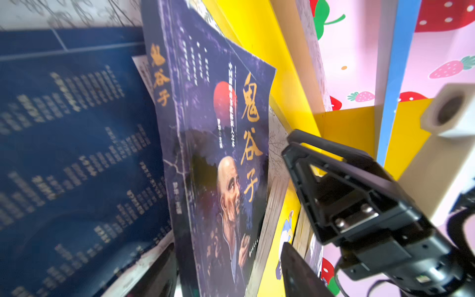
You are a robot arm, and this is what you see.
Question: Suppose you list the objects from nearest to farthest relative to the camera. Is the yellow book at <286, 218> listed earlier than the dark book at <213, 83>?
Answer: No

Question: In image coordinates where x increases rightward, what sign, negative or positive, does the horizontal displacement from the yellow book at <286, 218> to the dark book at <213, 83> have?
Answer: Negative

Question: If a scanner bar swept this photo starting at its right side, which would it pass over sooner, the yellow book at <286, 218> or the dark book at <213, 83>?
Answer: The yellow book

